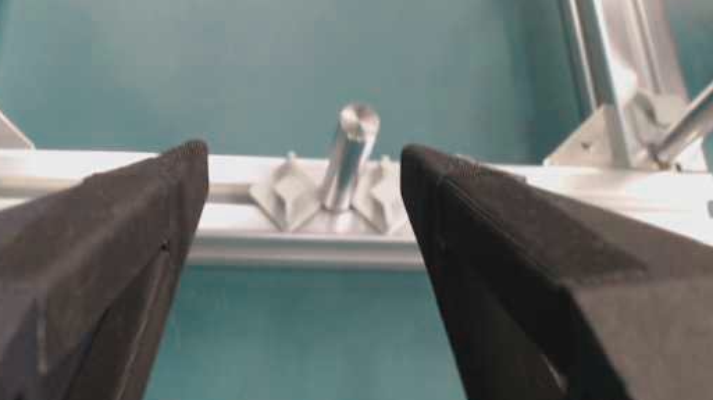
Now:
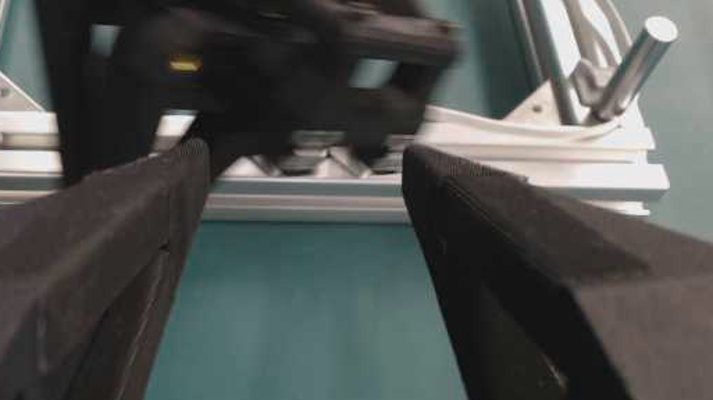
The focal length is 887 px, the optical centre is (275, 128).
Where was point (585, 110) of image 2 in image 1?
[642, 150]
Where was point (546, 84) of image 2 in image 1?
[599, 112]
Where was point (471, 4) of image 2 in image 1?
[516, 1]
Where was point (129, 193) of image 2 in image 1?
on the gripper
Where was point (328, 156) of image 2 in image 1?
[350, 208]
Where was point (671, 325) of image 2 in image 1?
on the gripper
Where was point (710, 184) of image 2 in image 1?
out of view
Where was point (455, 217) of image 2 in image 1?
on the gripper
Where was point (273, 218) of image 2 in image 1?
[287, 268]
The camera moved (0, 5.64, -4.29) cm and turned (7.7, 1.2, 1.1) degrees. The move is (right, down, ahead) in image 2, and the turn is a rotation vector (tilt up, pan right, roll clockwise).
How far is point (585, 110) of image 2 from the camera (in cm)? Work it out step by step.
Match in image 1: (642, 150)
Lens distortion: small
Corrected for the turn = (642, 150) rotated by (-7.7, -1.2, -1.1) degrees = (626, 263)
Disparity in y = 263 - 110 = 153 px
Pixels from centre = 263 - 128 = 135 px
Depth = (focal length · move down - pixels from centre · move ahead) / disparity = (887 · 5.64 - 135 · (-4.29)) / 153 = (5002.68 - (-579.15)) / 153 = 5581.83 / 153 = 36.5 cm
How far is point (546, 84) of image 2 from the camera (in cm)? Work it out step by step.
Match in image 1: (599, 112)
Lens distortion: small
Corrected for the turn = (599, 112) rotated by (-7.7, -1.2, -1.1) degrees = (581, 225)
Disparity in y = 225 - 84 = 141 px
Pixels from centre = 225 - 128 = 97 px
Depth = (focal length · move down - pixels from centre · move ahead) / disparity = (887 · 5.64 - 97 · (-4.29)) / 141 = (5002.68 - (-416.13)) / 141 = 5418.81 / 141 = 38.4 cm
